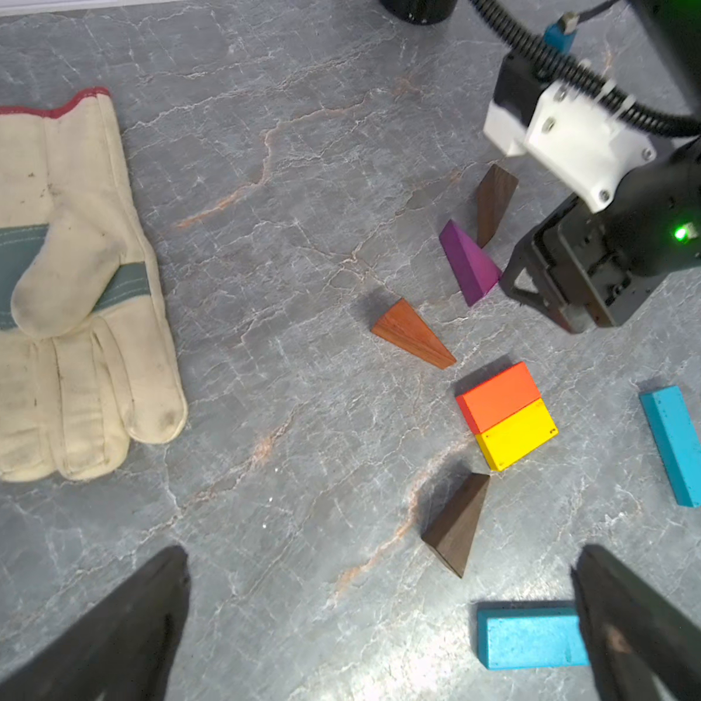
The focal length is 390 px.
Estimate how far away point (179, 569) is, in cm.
9.2
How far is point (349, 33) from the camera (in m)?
0.368
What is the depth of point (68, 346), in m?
0.250
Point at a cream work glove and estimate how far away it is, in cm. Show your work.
Position in the image: (52, 371)
Opposite edges: (11, 107), (65, 476)
Apparent size = sqrt((65 - 11)**2 + (476 - 107)**2) = 373 px
True size ~ 24.2 cm
Distance from the camera = focal length * true size / apparent size = 390 * 24.2 / 373 = 25.3 cm
